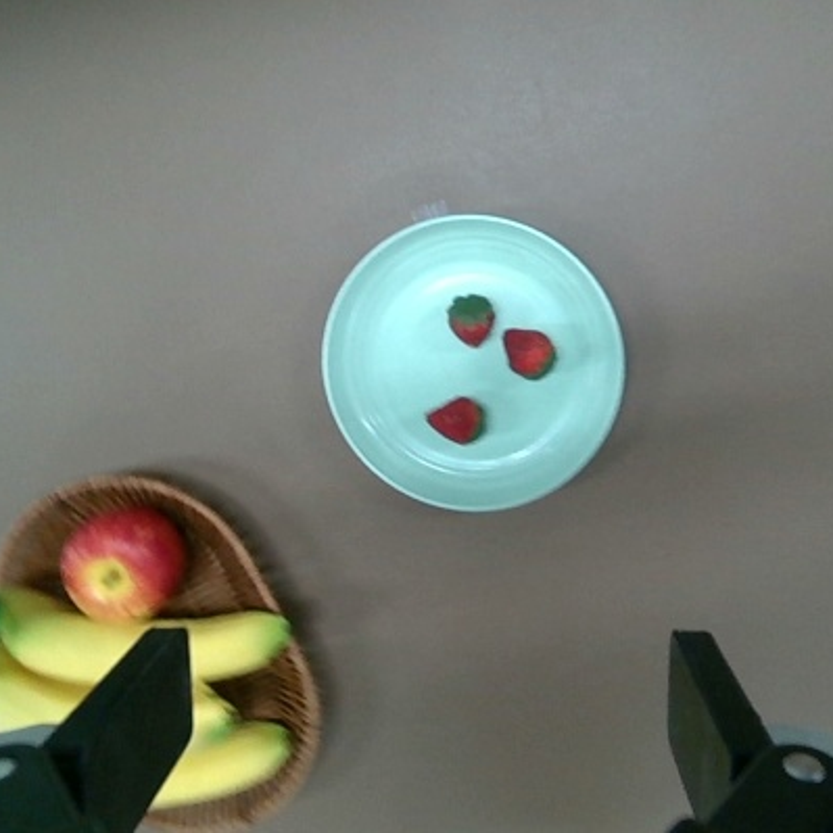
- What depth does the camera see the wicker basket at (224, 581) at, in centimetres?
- About 57.4 cm
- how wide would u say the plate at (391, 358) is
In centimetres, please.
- About 19.7 cm
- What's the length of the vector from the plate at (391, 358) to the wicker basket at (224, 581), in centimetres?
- About 20.3 cm
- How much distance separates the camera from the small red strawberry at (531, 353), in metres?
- About 0.523 m
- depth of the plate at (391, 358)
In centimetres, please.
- About 54.9 cm
